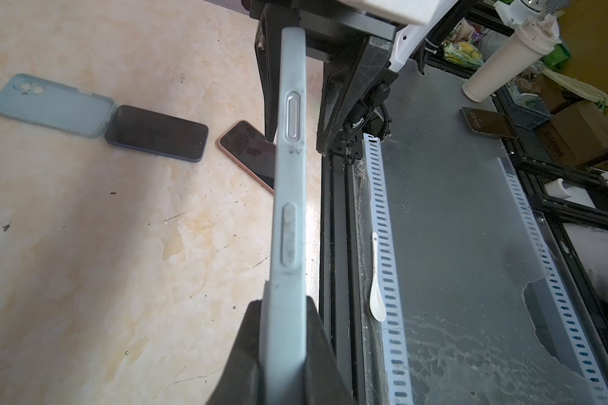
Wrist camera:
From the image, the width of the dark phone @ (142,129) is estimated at 7.0 centimetres.
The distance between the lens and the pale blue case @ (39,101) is 39.2 centimetres.
